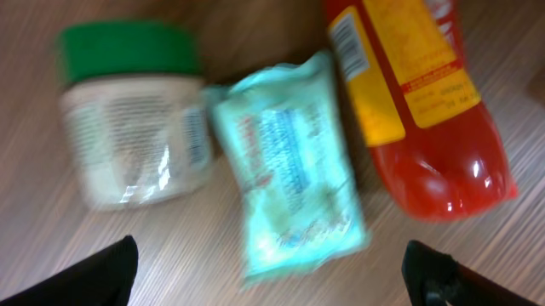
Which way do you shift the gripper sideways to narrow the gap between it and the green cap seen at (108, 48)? Left.
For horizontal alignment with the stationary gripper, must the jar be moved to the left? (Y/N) N.
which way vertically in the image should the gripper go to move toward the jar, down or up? Up.
